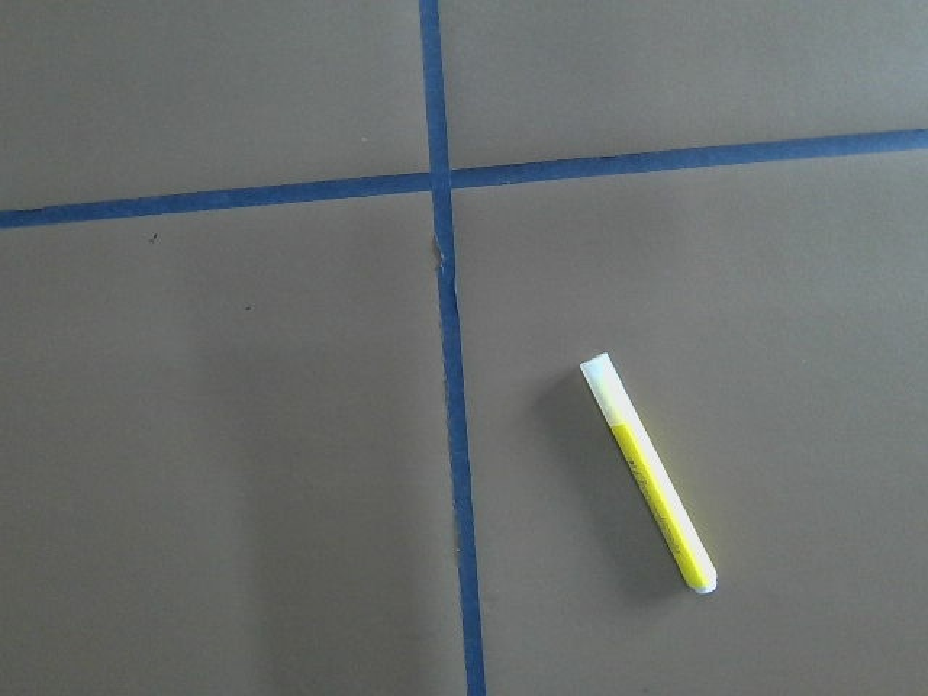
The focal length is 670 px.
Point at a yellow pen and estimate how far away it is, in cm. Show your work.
Pixel: (698, 569)
Opposite edges: (593, 358), (708, 592)
Size in the image = √((708 - 593)² + (592 - 358)²) = 261 px
True size ≈ 13.3 cm
Depth = focal length × true size / size in the image = 670 × 13.3 / 261 = 34.1 cm
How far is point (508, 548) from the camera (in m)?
0.359
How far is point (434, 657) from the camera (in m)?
0.362
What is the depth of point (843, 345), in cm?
34.8
